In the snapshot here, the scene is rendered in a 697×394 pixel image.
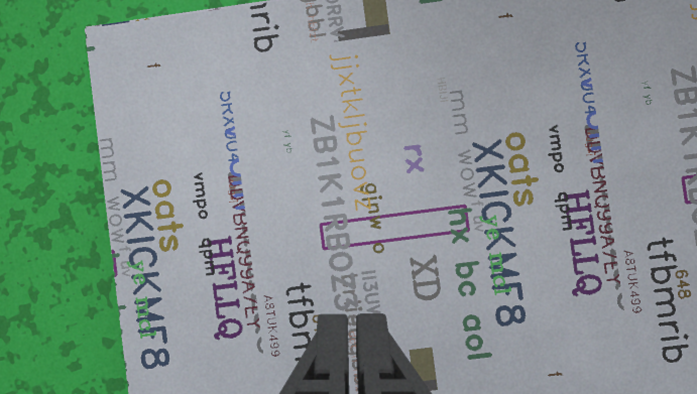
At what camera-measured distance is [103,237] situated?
0.531 feet

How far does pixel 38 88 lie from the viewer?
163mm

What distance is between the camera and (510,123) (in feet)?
0.472

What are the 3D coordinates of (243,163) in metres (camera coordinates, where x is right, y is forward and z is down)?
(-0.032, 0.143, -0.010)

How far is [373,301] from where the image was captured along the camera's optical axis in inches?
5.61

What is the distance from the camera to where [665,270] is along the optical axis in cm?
14.3

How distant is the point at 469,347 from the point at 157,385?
9.3 cm

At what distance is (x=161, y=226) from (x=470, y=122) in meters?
0.097

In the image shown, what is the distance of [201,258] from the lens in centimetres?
14.2

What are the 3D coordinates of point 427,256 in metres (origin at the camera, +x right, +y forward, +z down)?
(0.023, 0.143, 0.018)

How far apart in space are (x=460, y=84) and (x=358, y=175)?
0.133 feet

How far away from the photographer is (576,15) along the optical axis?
0.144m

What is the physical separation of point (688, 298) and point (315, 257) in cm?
10.9

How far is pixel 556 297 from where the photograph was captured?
0.143 metres
